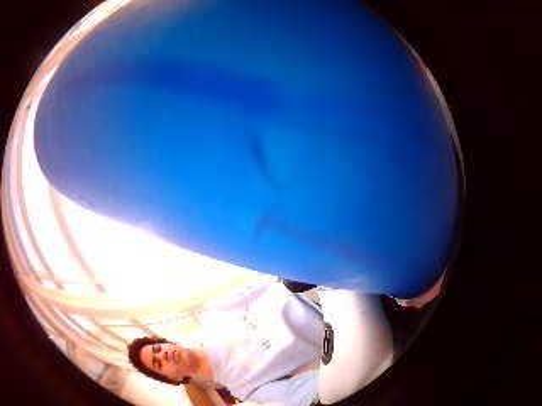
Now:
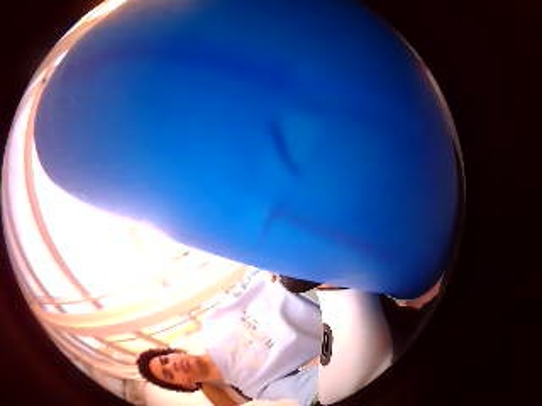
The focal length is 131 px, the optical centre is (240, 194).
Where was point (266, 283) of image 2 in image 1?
[271, 285]
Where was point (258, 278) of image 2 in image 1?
[264, 280]
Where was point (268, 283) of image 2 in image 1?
[273, 285]
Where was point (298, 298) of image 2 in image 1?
[301, 301]
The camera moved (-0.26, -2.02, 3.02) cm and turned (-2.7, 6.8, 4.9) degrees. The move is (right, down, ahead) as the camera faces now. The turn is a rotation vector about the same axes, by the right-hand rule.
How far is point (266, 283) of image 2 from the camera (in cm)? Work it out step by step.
Match in image 1: (271, 285)
Lens distortion: too large to triangulate
Depth ≈ 42.0 cm
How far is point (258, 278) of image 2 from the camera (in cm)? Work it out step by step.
Match in image 1: (264, 280)
Lens distortion: too large to triangulate
Depth ≈ 45.7 cm
